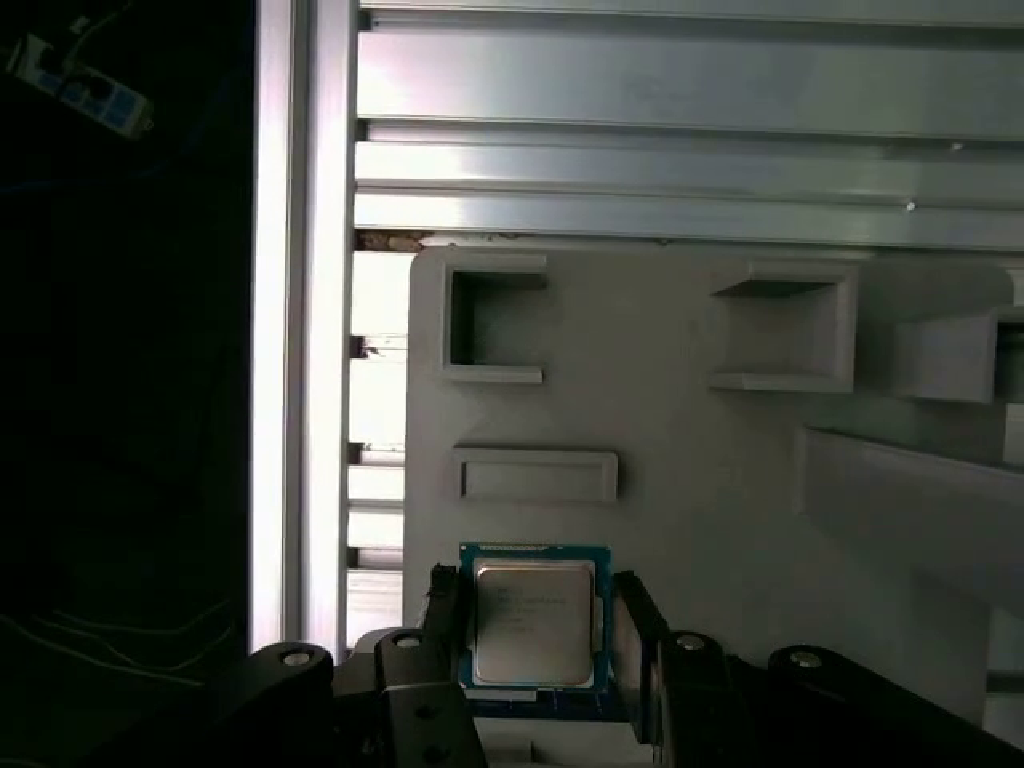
Would a gripper nudging the pale grey fixture plate at pixel (672,482) straight to the image's vertical midline push it right or left?
left
Picture a shutter sliding up over the image from the bottom. Which gets covered first: the cpu or the shallow rectangular pocket?
the cpu
